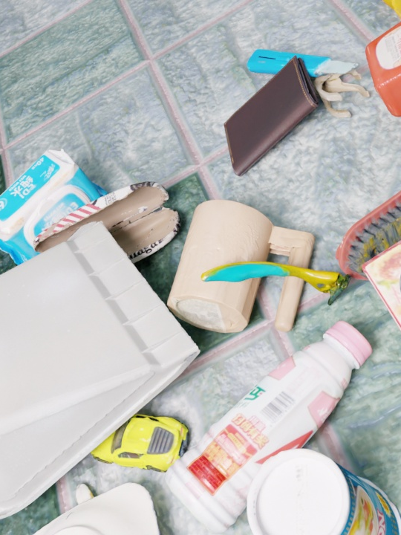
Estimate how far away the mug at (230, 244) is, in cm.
65.6
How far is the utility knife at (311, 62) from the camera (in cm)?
79.4
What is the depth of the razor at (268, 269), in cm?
60.9
